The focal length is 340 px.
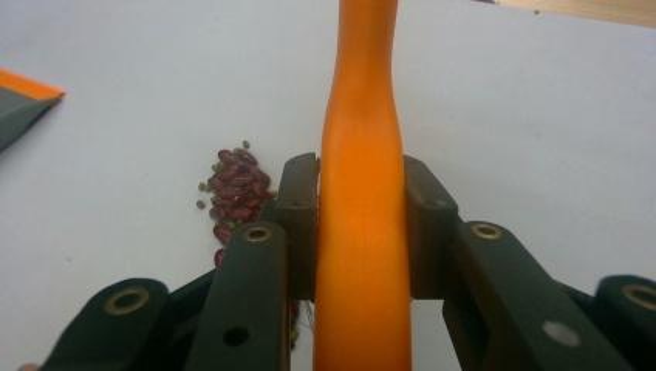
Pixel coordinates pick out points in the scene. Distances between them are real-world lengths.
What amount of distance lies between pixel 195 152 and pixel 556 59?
0.260 metres

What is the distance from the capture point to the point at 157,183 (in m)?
0.217

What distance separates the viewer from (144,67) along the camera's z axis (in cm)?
26.6

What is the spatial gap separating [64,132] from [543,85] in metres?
0.340

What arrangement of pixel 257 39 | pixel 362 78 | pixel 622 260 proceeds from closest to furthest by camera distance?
pixel 362 78
pixel 622 260
pixel 257 39

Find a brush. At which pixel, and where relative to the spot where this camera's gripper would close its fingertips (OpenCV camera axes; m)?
(364,192), offset (-0.001, -0.005, -0.041)

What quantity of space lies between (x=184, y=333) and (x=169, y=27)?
29.7 cm

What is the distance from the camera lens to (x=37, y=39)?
290 mm

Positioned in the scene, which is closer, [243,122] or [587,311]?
[587,311]

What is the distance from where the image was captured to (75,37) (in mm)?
288

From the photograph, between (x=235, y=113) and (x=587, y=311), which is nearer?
(x=587, y=311)

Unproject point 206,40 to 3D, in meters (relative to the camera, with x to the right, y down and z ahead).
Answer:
(-0.099, -0.118, 0.274)

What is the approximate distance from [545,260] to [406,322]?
14.4cm

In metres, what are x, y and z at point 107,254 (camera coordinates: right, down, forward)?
(-0.130, 0.041, 0.198)

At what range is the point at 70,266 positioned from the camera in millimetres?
197

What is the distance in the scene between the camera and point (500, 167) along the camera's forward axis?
20.3 centimetres

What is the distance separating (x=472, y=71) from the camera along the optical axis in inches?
9.36

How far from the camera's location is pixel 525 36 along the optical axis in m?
0.249
